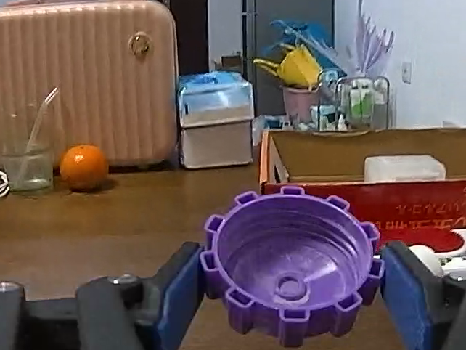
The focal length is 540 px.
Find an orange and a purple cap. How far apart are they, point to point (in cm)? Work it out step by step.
Orange: at (81, 165), depth ~ 63.4 cm
Purple cap: at (291, 263), depth ~ 15.3 cm
Offset across the image ~ 26.5 cm
Depth offset = 63.4 - 15.3 = 48.1 cm
Distance = sqrt(offset across the image**2 + depth offset**2) = sqrt(26.5**2 + 48.1**2) = 54.9 cm
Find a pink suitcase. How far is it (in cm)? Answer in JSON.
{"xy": [106, 47], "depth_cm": 68.2}
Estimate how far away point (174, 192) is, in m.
0.651
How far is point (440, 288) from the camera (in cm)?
10.8
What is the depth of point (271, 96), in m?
3.331
